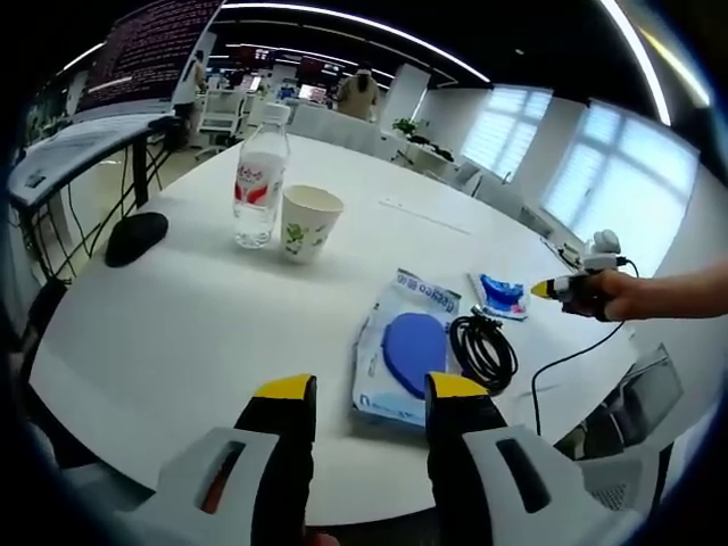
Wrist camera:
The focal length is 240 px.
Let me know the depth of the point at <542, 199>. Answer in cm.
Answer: About 232.1 centimetres
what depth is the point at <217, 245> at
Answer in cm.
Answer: About 25.5 centimetres
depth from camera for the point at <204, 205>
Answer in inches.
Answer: About 12.0 inches
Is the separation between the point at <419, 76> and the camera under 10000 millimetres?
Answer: Yes
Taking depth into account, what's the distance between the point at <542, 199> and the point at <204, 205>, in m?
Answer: About 3.208 metres
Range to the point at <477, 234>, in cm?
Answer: About 67.4 centimetres
